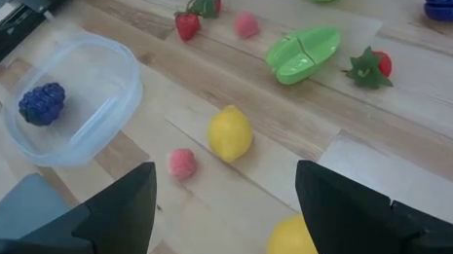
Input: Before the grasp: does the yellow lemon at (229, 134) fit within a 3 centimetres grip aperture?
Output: no
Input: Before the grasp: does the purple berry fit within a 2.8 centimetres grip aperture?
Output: no
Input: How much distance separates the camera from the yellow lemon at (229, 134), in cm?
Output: about 28.7 centimetres
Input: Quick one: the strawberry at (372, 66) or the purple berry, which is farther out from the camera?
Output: the purple berry
